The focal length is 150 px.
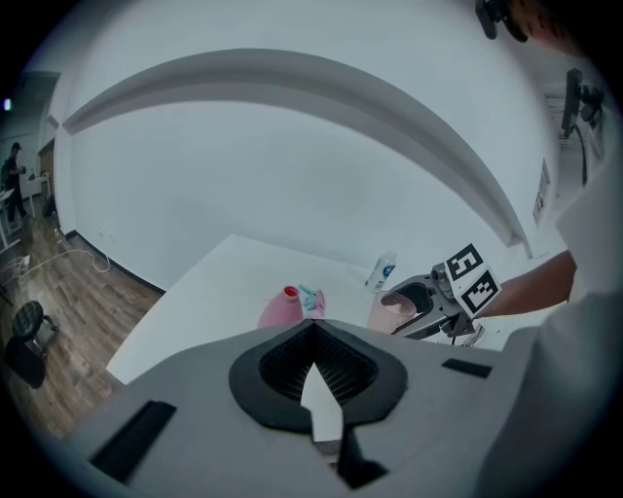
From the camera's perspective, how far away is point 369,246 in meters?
0.71

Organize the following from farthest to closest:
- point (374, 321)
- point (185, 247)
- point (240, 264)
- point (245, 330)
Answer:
point (185, 247)
point (240, 264)
point (245, 330)
point (374, 321)

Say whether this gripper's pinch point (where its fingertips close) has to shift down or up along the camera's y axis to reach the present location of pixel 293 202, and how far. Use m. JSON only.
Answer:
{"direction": "up", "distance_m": 0.252}

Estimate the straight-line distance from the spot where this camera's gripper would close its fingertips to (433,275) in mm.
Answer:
236

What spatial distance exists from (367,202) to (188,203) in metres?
0.88

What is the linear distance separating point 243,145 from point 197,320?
65.1cm

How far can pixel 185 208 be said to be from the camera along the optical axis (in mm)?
615

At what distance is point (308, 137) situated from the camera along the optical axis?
51.5 cm

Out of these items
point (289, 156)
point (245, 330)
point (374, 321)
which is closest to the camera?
point (374, 321)

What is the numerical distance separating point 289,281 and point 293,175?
429 millimetres

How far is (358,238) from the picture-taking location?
2.267 ft

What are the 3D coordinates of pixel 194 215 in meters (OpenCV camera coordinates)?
(-0.600, -0.169, 0.631)

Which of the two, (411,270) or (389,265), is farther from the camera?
(411,270)

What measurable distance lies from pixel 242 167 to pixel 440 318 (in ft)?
2.53

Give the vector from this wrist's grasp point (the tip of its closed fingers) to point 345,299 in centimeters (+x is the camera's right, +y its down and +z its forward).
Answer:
(10.7, 11.7, 35.7)

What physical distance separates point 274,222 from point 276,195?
0.12m

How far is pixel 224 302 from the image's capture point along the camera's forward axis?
0.31 metres

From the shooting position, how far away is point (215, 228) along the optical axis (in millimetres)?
659

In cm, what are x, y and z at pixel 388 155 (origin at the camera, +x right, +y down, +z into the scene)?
(34.5, -41.1, 53.8)

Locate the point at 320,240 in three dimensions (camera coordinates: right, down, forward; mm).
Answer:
(48, -35, 691)

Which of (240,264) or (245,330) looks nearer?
(245,330)

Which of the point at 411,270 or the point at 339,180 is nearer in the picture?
the point at 339,180

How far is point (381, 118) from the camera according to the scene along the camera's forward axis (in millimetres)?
474

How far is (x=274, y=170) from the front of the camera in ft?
1.86

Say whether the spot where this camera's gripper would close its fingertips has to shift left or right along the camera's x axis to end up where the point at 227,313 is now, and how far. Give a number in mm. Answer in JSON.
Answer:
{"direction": "left", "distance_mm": 197}

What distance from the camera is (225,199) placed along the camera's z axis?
1.991 feet

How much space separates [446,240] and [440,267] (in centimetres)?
78.0
